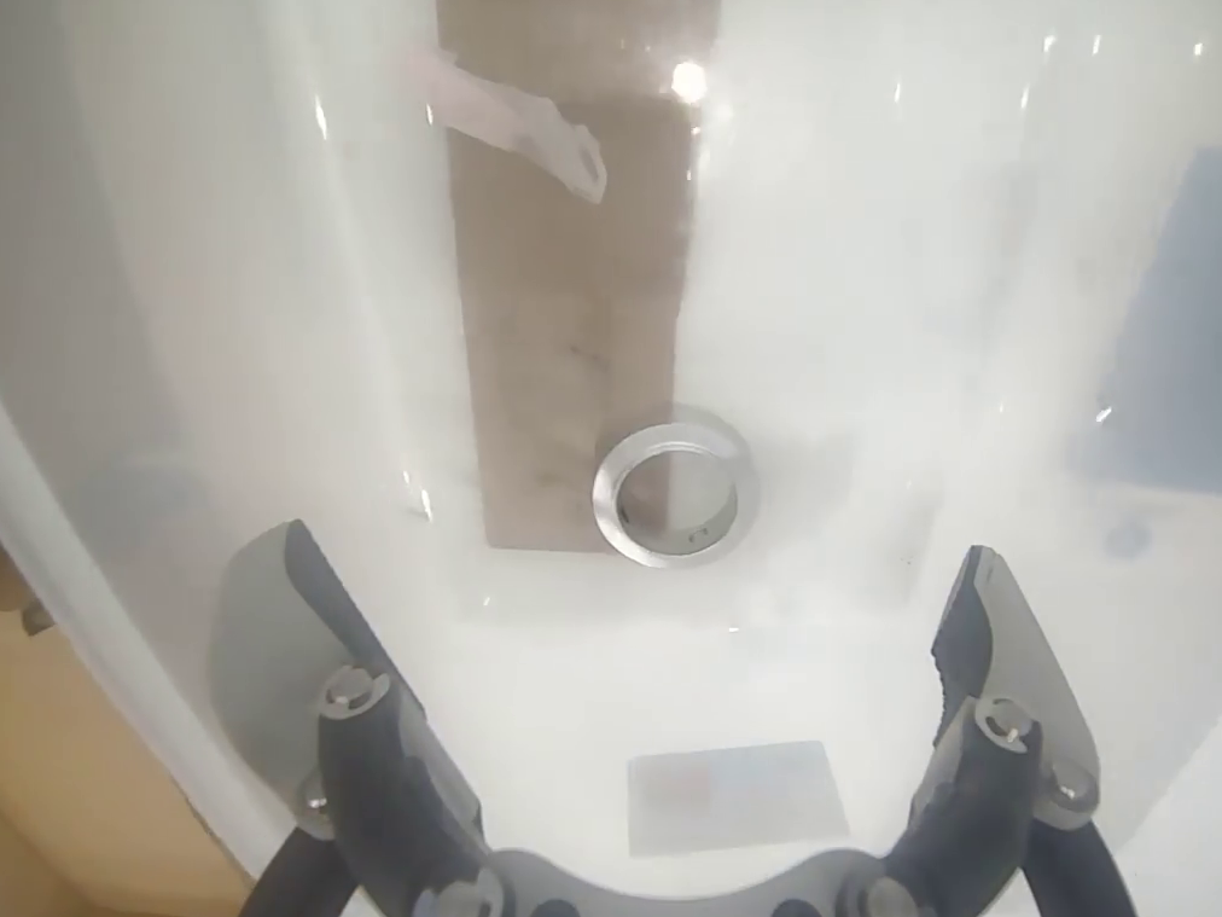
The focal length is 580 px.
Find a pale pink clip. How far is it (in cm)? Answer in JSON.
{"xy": [517, 127], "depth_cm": 13.3}
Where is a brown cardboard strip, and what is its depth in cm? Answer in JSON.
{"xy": [568, 315], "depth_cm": 15.7}
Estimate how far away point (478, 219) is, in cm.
14.3
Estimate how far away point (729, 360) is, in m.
0.17
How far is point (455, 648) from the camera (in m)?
0.22
